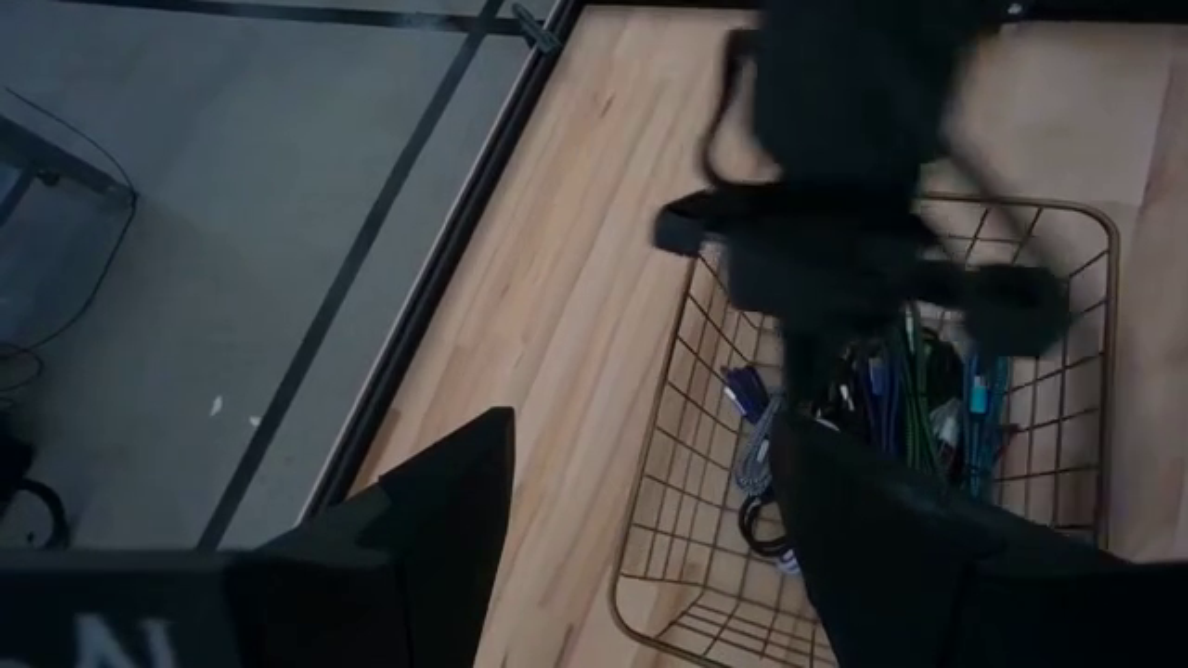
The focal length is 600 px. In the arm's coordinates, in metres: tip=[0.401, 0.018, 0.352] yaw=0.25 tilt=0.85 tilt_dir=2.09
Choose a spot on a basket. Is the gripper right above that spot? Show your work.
Basket: at (708, 603)
Spot straight below the gripper: (764, 585)
Offset right in the image ≈ -0.040 m
Offset up in the image ≈ -0.011 m
Image right, in the arm's axes = (cos(yaw), sin(yaw)) = (cos(0.25), sin(0.25)) = (0.969, 0.247)
Image up, in the arm's axes = (-sin(yaw), cos(yaw)) = (-0.247, 0.969)
Move = offset right × image right + offset up × image up = -0.040 × (0.969, 0.247) + (-0.011) × (-0.247, 0.969) = (-0.036, -0.021) m
Goal = tip + move = (0.401, 0.018) + (-0.036, -0.021) = (0.365, -0.003) m
Distance to move = √((-0.036)² + (-0.021)²) = 0.042 m
Lined up (within 0.02 m)? 0.042 ≥ 0.02, so no
